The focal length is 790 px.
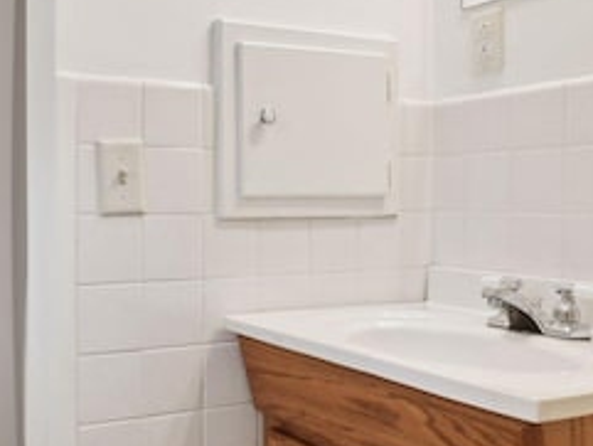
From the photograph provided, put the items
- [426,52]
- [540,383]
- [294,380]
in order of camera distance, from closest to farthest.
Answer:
[540,383]
[294,380]
[426,52]

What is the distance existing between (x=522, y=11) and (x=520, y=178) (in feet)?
0.96

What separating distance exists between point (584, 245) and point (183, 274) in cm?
65

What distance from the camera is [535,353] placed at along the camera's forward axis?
4.00 ft

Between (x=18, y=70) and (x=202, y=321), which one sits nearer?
(x=202, y=321)

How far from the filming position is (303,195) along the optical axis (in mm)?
1391

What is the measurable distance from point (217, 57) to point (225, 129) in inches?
4.7

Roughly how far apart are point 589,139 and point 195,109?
63cm

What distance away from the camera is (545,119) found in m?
1.38

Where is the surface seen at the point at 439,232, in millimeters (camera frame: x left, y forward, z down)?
(-270, 1574, 19)

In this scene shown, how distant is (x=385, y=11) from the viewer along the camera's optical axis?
152 cm

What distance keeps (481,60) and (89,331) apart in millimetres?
858

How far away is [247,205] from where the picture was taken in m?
1.34

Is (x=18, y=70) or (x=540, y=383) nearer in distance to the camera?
(x=540, y=383)

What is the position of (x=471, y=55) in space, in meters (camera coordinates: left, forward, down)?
(-0.32, 1.51, -0.31)

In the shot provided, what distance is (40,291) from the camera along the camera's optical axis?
123cm

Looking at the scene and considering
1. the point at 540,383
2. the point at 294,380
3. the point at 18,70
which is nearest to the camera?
the point at 540,383

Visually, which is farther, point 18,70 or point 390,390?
point 18,70

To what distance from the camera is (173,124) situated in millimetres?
1272

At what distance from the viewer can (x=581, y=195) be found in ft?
4.35

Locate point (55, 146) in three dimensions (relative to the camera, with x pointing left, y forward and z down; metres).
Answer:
(0.37, 1.17, -0.12)

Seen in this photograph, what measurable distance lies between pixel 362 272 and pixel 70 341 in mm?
568

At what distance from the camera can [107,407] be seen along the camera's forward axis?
122 cm
